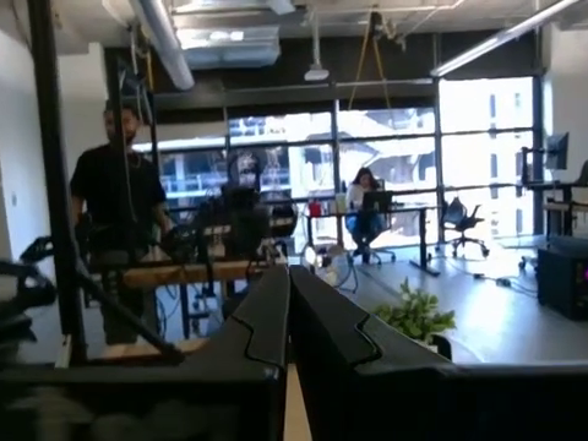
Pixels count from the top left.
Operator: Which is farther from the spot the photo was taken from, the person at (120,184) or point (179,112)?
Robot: Point (179,112)
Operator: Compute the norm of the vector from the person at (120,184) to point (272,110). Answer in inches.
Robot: 124.1 in
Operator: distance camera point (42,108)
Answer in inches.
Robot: 29.3 in
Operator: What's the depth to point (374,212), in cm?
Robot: 467.8 cm
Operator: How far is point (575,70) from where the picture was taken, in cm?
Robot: 496.2 cm
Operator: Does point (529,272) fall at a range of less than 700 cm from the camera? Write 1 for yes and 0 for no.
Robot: 1
